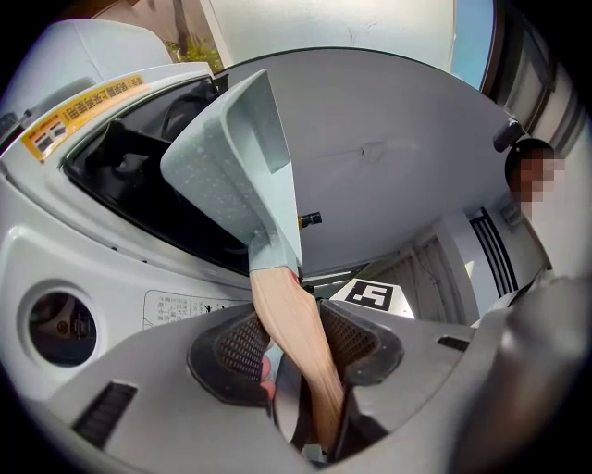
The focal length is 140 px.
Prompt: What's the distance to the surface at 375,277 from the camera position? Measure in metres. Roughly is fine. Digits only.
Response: 3.55

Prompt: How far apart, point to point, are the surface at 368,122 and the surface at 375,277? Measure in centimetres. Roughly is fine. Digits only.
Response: 405

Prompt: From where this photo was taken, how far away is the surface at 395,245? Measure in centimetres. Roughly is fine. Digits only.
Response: 169

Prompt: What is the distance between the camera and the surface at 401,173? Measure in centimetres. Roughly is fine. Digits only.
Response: 61

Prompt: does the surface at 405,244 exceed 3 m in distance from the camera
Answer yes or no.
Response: no

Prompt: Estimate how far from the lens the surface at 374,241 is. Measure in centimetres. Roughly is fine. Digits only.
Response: 140

